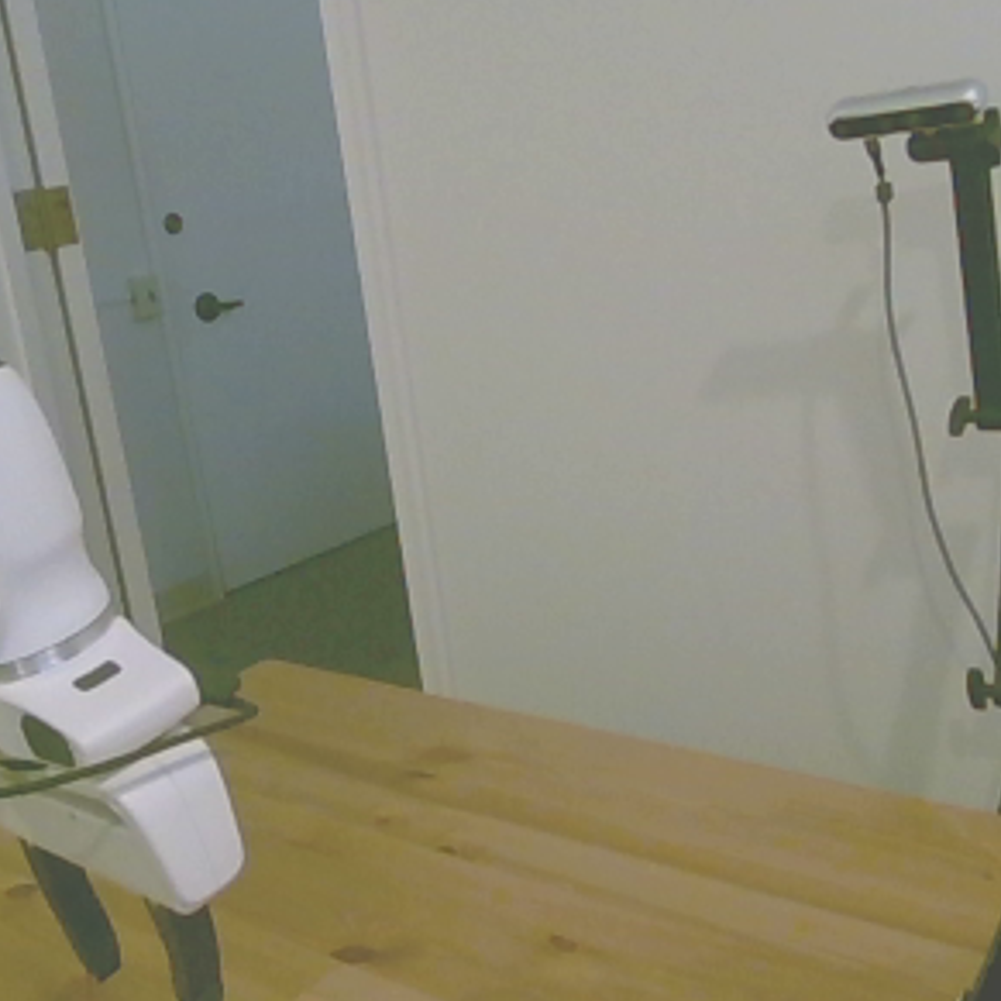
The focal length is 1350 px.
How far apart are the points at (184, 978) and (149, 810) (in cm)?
12.3
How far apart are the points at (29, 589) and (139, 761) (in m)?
0.090
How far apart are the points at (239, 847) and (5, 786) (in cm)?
14.6
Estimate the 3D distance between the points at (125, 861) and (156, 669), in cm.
9.3
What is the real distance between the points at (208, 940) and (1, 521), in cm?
23.5
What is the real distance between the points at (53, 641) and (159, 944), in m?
0.162
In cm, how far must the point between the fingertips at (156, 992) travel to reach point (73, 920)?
5.8
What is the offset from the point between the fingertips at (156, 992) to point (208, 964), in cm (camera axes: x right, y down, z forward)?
3.6, -2.9, -4.3
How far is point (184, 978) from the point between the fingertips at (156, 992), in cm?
6.5
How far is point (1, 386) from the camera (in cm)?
58.3
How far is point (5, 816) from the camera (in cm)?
69.7
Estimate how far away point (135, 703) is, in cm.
58.9
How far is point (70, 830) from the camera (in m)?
0.650
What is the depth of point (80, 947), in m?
0.723
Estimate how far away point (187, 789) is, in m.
0.597
